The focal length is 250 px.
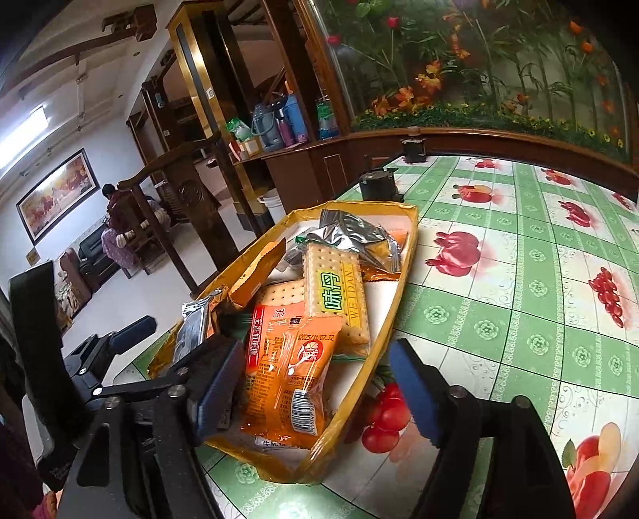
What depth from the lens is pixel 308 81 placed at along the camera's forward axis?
1.242 metres

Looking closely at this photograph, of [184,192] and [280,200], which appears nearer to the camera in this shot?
[184,192]

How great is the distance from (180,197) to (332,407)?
89.0 cm

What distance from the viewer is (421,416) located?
70 mm

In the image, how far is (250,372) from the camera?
0.570 ft

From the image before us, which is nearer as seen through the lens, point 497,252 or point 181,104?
point 497,252

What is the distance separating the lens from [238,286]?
19.9 centimetres

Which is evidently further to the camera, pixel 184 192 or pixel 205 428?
pixel 184 192

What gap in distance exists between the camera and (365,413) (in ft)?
0.497

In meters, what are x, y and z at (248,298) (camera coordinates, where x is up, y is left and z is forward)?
(-0.019, 0.057, 0.204)

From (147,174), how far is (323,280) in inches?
32.56

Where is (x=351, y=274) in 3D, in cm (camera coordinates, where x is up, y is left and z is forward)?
(0.1, -2.9, 20.2)

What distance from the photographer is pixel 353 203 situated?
30.5cm

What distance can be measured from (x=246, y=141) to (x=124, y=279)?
2.735m

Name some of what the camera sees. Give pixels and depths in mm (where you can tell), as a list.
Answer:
- orange packet (295, 375): 142 mm
- cracker pack (335, 295): 184 mm
- yellow-rimmed tray (383, 307)
- green fruit-patterned tablecloth (519, 279): 188 mm

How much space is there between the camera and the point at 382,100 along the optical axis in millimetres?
1082

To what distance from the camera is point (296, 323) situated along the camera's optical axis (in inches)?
6.78

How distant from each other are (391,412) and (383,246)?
0.538 ft
